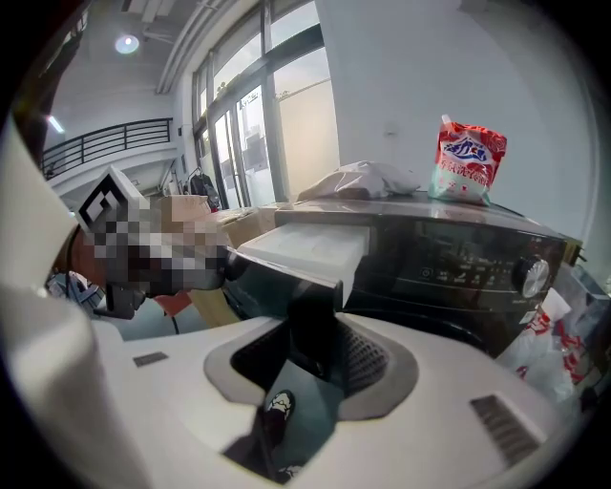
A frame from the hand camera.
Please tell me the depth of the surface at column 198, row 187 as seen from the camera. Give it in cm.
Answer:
Around 205.1 centimeters.
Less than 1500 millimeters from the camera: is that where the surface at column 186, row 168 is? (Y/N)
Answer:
N
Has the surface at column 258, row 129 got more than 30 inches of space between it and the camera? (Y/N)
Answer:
Y
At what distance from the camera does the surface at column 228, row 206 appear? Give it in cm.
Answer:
That's 256.8 centimeters.
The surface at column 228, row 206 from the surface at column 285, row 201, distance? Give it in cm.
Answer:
That's roughly 152.2 centimeters.
